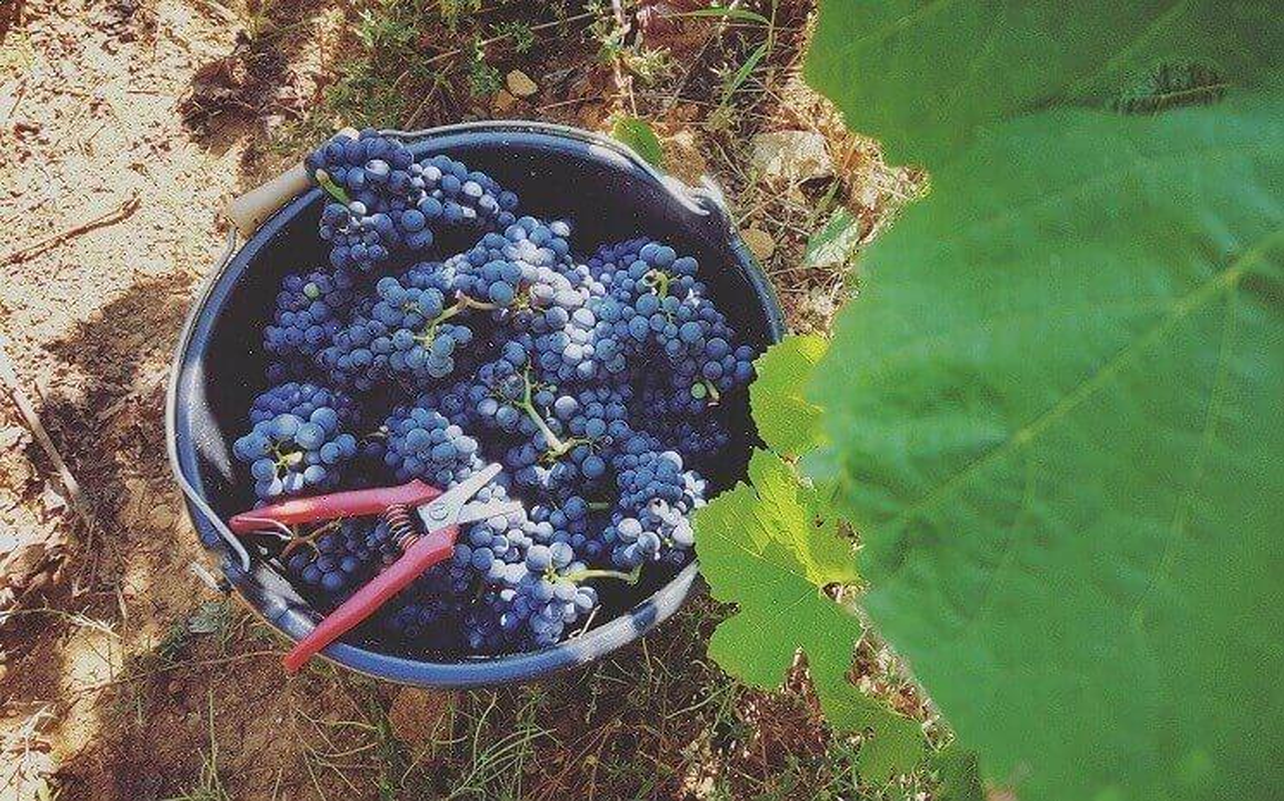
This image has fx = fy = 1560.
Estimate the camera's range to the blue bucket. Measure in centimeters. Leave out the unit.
91.7

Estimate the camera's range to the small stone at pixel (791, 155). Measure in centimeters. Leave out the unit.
111.7

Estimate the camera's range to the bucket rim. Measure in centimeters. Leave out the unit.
82.7

